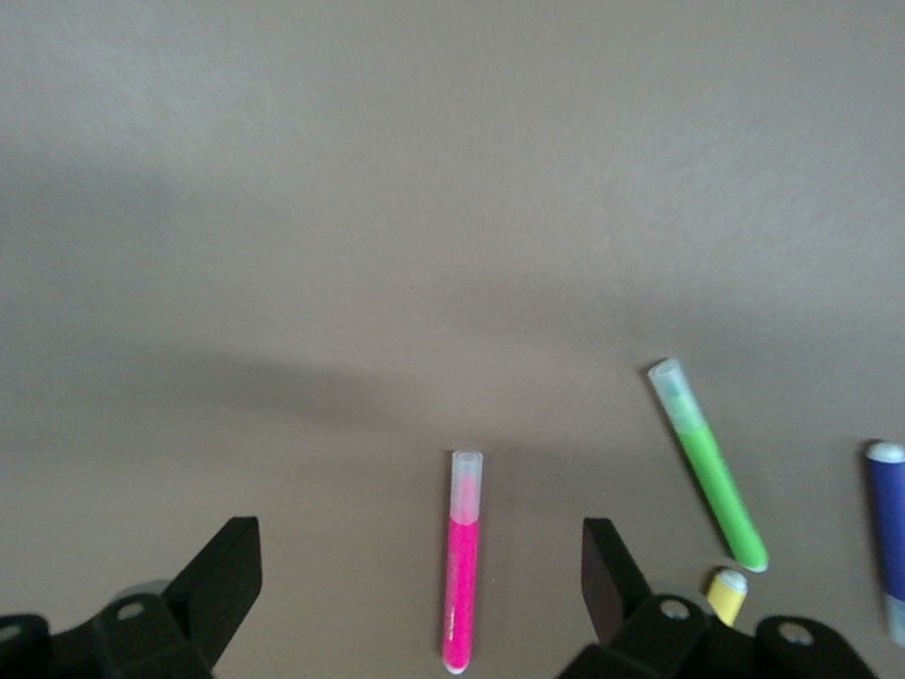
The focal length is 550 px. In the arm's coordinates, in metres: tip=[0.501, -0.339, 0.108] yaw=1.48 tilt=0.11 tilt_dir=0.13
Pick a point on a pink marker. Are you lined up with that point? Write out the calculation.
Pink marker: at (467, 463)
Going straight down, the gripper lands at: (430, 423)
Error right in the picture ≈ 0.018 m
Error up in the picture ≈ -0.020 m
Picture right, in the arm's axes = (cos(yaw), sin(yaw)) = (cos(1.48), sin(1.48)) = (0.091, 0.996)
Picture up, in the arm's axes = (-sin(yaw), cos(yaw)) = (-0.996, 0.091)
Move = error right × picture right + error up × picture up = 0.018 × (0.091, 0.996) + (-0.020) × (-0.996, 0.091) = (0.022, 0.016) m
Target = tip + move = (0.501, -0.339) + (0.022, 0.016) = (0.523, -0.323) m
Length of the move = √(0.022² + 0.016²) = 0.027 m
Lined up (within 0.02 m)? 0.027 ≥ 0.02, so no
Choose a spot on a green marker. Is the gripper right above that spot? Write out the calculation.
Green marker: at (680, 403)
Going straight down, the gripper lands at: (430, 423)
Error right in the picture ≈ 0.125 m
Error up in the picture ≈ 0.009 m
Picture right, in the arm's axes = (cos(yaw), sin(yaw)) = (cos(1.48), sin(1.48)) = (0.091, 0.996)
Picture up, in the arm's axes = (-sin(yaw), cos(yaw)) = (-0.996, 0.091)
Move = error right × picture right + error up × picture up = 0.125 × (0.091, 0.996) + 0.009 × (-0.996, 0.091) = (0.002, 0.125) m
Target = tip + move = (0.501, -0.339) + (0.002, 0.125) = (0.503, -0.214) m
Length of the move = √(0.002² + 0.125²) = 0.125 m
Lined up (within 0.02 m)? 0.125 ≥ 0.02, so no
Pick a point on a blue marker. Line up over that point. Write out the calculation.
Blue marker: at (884, 456)
Going straight down, the gripper lands at: (430, 423)
Error right in the picture ≈ 0.237 m
Error up in the picture ≈ -0.023 m
Picture right, in the arm's axes = (cos(yaw), sin(yaw)) = (cos(1.48), sin(1.48)) = (0.091, 0.996)
Picture up, in the arm's axes = (-sin(yaw), cos(yaw)) = (-0.996, 0.091)
Move = error right × picture right + error up × picture up = 0.237 × (0.091, 0.996) + (-0.023) × (-0.996, 0.091) = (0.044, 0.234) m
Target = tip + move = (0.501, -0.339) + (0.044, 0.234) = (0.545, -0.105) m
Length of the move = √(0.044² + 0.234²) = 0.238 m
Lined up before moving (within 0.02 m)? 0.238 ≥ 0.02, so no
